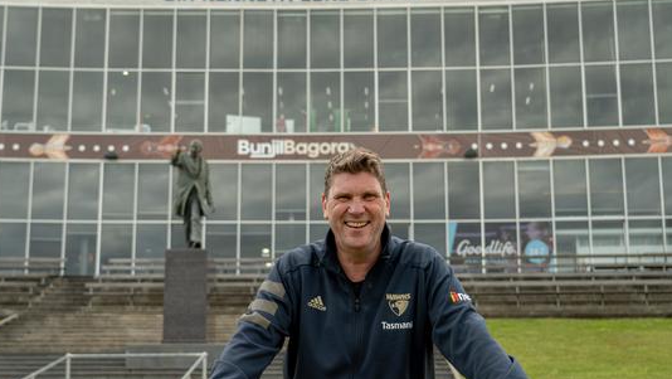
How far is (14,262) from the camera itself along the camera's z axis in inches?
1092

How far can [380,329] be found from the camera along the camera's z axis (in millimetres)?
2843

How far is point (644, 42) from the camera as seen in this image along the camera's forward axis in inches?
1222

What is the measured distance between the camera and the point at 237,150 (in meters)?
30.8

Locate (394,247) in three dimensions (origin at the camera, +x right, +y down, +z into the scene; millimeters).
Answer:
(225, 223, 3027)

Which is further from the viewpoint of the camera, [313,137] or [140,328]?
[313,137]

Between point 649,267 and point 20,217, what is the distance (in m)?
23.2

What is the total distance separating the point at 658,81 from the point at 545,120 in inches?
179

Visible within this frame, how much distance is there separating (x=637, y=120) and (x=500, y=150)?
5261mm

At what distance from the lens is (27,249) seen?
96.7ft

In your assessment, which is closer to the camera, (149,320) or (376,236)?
(376,236)

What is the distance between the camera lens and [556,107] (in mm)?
30670

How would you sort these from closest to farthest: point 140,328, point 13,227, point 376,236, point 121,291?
point 376,236
point 140,328
point 121,291
point 13,227

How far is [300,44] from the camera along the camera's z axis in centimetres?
3206

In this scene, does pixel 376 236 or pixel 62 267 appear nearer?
pixel 376 236

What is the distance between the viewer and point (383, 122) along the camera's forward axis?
3118cm

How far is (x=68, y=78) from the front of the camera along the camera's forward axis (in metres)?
31.1

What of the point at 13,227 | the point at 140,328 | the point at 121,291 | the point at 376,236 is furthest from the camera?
the point at 13,227

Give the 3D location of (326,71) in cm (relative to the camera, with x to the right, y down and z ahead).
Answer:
(-39, -480, 3192)

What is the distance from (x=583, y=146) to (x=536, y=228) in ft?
11.9

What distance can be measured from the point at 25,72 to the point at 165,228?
28.0 feet

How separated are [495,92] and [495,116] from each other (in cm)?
102

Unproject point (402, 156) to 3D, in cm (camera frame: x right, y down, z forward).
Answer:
(258, -128, 3079)
